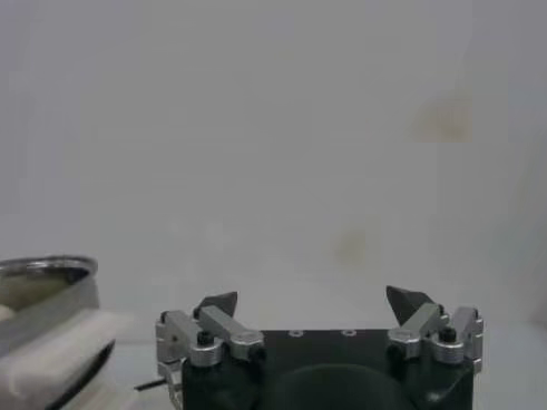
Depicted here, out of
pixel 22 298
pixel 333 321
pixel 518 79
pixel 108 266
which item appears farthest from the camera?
pixel 108 266

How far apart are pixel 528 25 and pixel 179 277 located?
627 millimetres

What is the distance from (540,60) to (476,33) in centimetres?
9.3

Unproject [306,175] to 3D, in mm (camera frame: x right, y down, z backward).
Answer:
(51, -44, -550)

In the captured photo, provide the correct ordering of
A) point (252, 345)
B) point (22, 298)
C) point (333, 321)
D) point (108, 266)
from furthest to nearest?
point (108, 266) → point (333, 321) → point (22, 298) → point (252, 345)

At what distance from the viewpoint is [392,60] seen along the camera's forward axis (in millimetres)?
500

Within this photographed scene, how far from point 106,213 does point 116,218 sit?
0.064 feet

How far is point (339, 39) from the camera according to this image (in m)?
0.509

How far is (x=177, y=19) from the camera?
552 millimetres

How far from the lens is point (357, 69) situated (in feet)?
1.676

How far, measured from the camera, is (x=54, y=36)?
59.3 cm

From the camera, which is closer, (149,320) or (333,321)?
(333,321)

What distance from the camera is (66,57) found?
59.3cm

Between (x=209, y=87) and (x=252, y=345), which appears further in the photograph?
(x=209, y=87)

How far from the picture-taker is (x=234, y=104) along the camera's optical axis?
1.806ft

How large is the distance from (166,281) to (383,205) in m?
0.375

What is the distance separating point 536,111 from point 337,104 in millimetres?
273

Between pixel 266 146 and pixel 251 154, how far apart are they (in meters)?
0.027

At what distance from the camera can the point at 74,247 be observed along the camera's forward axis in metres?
0.649

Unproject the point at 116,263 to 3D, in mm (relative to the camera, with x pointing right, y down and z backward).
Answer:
(-265, 99, -637)

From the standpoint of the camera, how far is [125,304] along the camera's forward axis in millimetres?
647

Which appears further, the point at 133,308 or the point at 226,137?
the point at 133,308

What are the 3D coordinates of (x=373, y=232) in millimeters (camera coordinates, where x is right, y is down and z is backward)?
(152, 41, -546)
